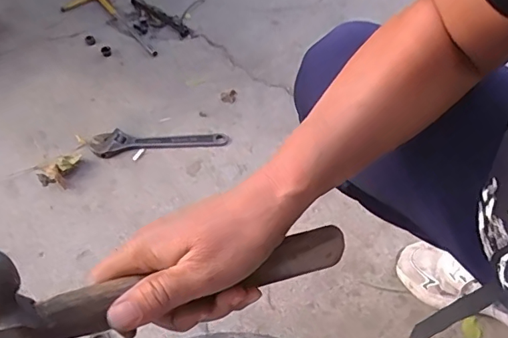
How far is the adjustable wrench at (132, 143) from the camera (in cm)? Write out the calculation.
Opposite edges: (90, 150), (227, 136)
Physical span across the view ~ 25.7 cm
Span in the image = sqrt((227 - 90)**2 + (150 - 136)**2) = 138 px
Focal length ~ 480 px
Depth = focal length * physical span / span in the image = 480 * 25.7 / 138 = 89.4 cm
